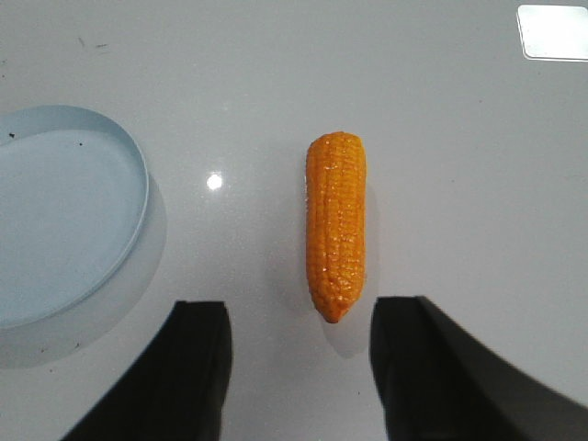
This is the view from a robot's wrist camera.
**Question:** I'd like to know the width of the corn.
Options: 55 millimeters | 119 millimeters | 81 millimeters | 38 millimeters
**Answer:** 38 millimeters

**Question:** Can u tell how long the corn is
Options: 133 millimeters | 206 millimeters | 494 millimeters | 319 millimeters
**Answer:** 133 millimeters

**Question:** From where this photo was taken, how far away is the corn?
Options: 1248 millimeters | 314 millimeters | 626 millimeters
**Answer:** 314 millimeters

